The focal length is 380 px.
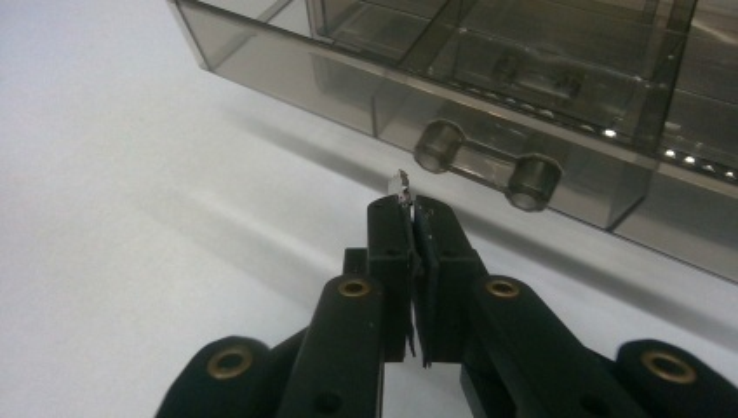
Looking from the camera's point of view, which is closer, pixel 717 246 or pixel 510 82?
pixel 717 246

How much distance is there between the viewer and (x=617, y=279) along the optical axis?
0.164m

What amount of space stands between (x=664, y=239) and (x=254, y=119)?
203mm

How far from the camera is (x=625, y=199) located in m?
0.088

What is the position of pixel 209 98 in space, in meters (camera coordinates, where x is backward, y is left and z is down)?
(-0.237, 0.100, -0.069)

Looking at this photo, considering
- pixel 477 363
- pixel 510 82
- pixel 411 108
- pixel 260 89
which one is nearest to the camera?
pixel 477 363

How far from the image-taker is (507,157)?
0.312ft

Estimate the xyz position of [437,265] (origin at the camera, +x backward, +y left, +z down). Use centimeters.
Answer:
(-7.6, -1.4, 1.1)

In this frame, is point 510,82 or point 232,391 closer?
point 232,391

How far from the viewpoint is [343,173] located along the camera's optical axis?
7.91 inches

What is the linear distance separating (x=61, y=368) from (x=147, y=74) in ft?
0.617

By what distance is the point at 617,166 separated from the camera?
82mm

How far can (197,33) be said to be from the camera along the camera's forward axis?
0.127 metres

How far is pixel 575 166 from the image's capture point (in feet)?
0.290

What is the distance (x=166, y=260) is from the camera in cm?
17.4

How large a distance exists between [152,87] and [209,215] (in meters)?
0.117

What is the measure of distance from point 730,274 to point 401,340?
81mm

